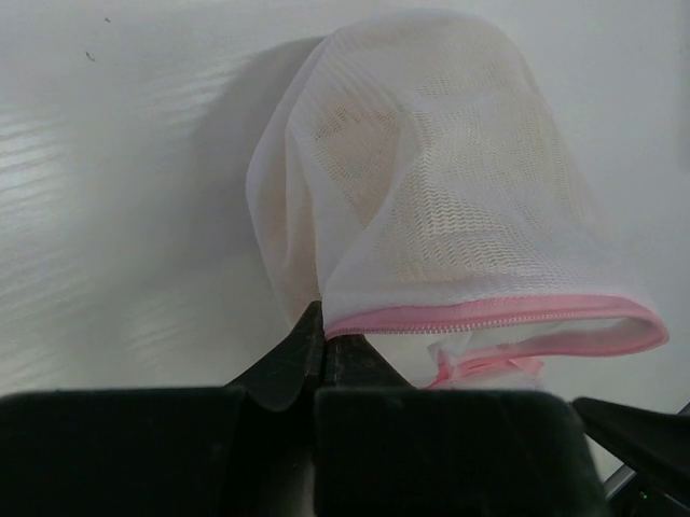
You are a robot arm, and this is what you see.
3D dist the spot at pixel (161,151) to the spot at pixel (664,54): 37.3 centimeters
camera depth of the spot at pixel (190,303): 18.8 centimeters
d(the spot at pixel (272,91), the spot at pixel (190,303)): 10.0 centimeters
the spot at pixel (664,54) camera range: 32.2 centimeters
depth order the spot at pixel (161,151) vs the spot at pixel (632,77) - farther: the spot at pixel (632,77)
